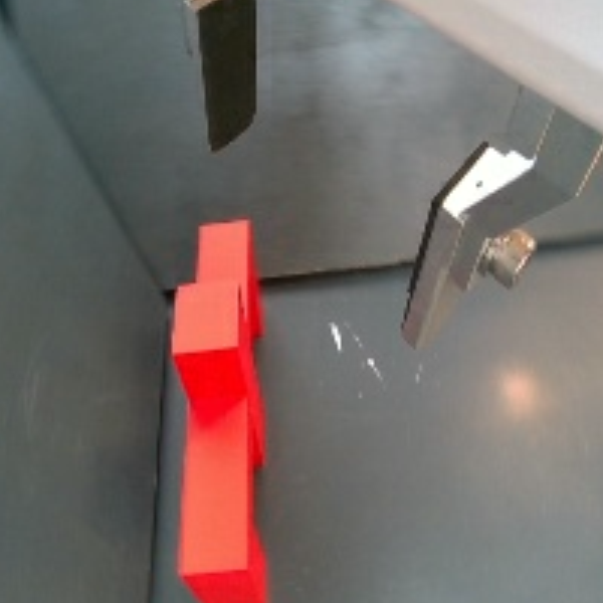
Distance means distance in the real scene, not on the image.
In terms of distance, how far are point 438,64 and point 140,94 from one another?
0.693 feet

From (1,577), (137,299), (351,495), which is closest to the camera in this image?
(1,577)

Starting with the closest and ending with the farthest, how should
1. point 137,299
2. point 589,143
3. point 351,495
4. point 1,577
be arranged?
point 589,143, point 1,577, point 351,495, point 137,299

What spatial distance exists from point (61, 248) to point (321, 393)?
17.9 centimetres

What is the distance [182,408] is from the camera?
1.022 feet

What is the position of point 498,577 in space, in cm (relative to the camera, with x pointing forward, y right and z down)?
(25.5, 10.6, 11.2)

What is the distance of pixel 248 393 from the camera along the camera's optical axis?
0.797 feet

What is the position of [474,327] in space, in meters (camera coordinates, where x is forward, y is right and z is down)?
(0.329, 0.119, 0.013)

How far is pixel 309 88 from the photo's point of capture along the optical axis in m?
0.334

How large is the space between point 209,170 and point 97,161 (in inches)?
3.21

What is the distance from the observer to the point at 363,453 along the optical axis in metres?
0.291

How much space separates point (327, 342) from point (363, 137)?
11.2 centimetres

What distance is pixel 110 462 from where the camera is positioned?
0.263 meters

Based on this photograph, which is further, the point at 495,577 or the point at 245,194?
the point at 245,194

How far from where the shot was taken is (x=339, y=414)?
0.304 metres

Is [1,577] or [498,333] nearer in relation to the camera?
[1,577]

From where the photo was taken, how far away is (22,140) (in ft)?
0.981

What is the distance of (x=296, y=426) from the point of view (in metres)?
0.301

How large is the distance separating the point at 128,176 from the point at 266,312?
0.125 metres

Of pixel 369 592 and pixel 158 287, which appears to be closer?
pixel 369 592

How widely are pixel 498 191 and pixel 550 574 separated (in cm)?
21.7

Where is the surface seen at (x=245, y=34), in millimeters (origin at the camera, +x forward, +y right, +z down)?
(159, -19, -68)

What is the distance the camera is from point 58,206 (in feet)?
0.989
